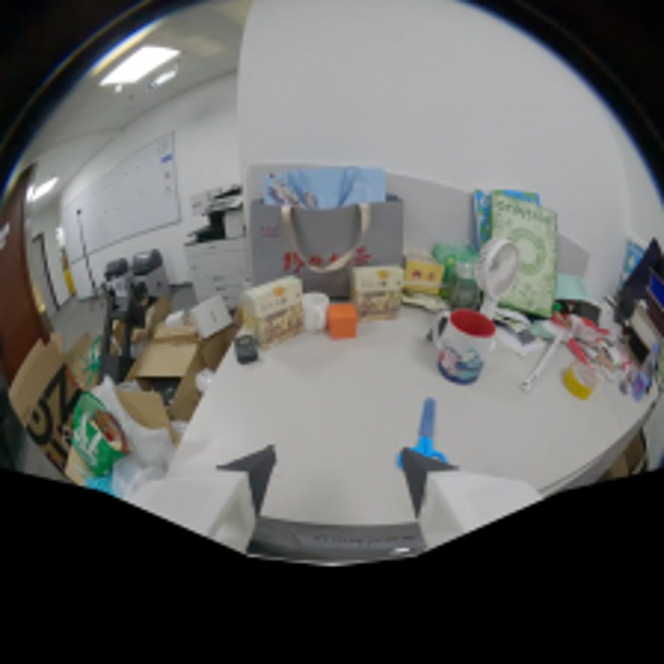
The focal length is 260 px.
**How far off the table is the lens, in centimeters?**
29.0

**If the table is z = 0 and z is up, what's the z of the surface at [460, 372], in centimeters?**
2.7

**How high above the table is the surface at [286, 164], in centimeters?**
33.6

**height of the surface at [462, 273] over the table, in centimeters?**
10.2

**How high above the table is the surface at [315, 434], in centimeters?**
0.0

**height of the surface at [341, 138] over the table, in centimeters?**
39.8

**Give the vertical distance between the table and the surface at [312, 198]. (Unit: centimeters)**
24.5

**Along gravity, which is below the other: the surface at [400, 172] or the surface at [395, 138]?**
surface at [400, 172]

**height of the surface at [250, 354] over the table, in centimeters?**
1.7

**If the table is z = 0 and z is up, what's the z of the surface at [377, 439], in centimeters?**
0.0

